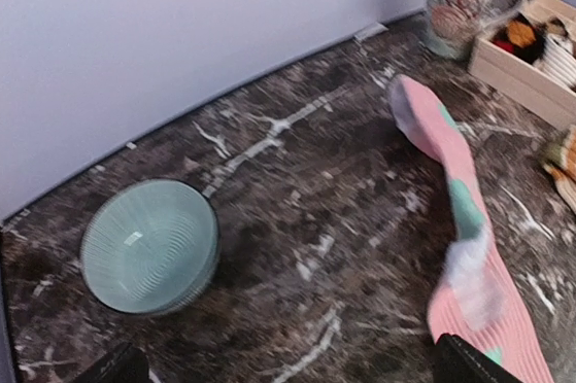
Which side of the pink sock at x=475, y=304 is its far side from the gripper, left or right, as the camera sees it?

right

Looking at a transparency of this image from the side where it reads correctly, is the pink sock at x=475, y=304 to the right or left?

right

